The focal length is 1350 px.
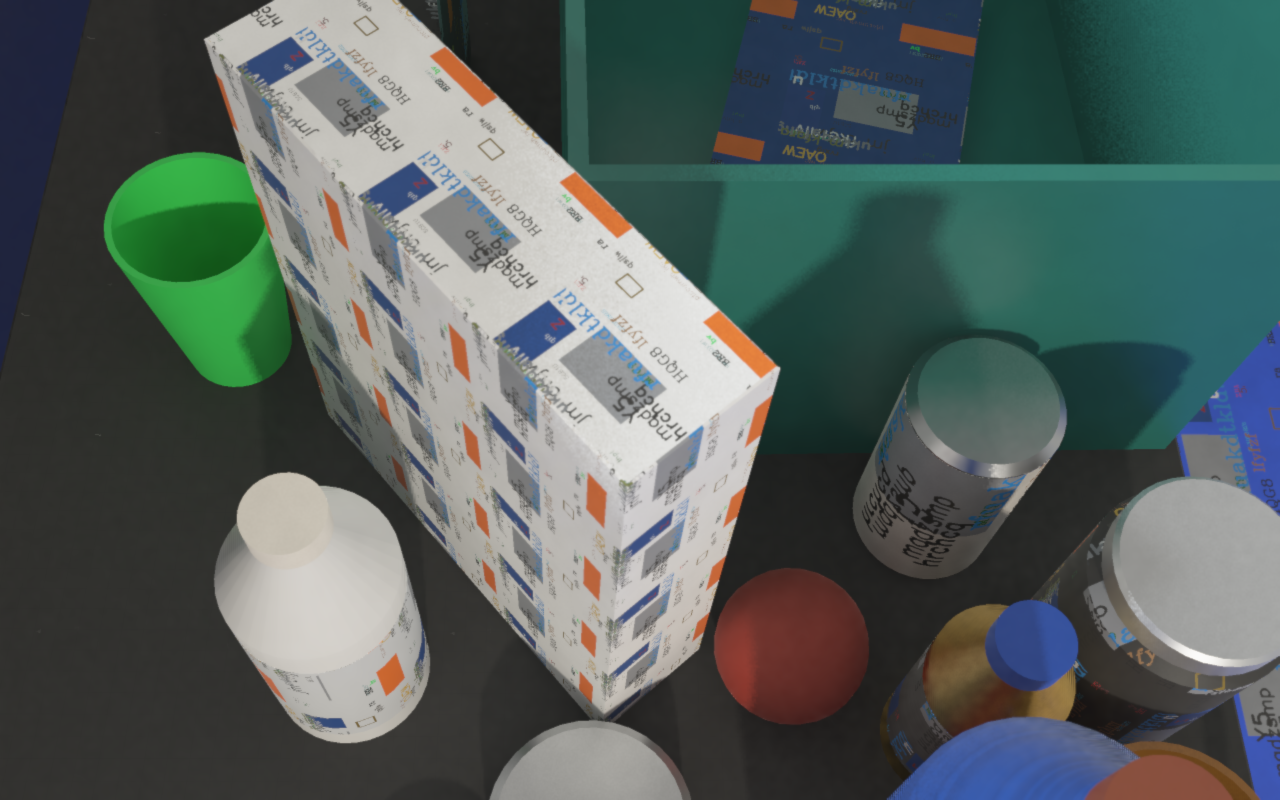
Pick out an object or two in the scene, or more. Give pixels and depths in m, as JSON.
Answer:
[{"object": "bottle", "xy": [324, 607], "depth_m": 0.474}, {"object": "jar", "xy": [1170, 607], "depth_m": 0.481}]

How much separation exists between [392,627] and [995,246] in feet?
0.883

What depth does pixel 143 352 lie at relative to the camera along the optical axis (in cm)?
67.5

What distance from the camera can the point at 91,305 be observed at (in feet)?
2.252

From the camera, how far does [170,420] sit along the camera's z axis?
0.658m

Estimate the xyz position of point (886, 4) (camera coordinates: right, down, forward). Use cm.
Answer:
(14.1, -22.7, 77.6)

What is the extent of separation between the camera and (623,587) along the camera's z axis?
17.35 inches

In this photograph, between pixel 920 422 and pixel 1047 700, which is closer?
pixel 1047 700

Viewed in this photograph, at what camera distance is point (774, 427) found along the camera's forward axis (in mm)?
640

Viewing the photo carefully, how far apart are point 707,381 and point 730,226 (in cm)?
12.6

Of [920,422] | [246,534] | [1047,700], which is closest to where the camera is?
[246,534]

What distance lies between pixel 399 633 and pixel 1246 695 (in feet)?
3.972

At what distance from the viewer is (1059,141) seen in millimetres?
765

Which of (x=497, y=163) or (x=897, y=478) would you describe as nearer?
(x=497, y=163)

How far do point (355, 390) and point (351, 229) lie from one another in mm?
158

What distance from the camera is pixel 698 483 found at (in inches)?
16.29

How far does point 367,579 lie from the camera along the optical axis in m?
0.484

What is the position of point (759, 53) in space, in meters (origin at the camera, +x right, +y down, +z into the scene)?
(0.067, -0.193, 0.753)
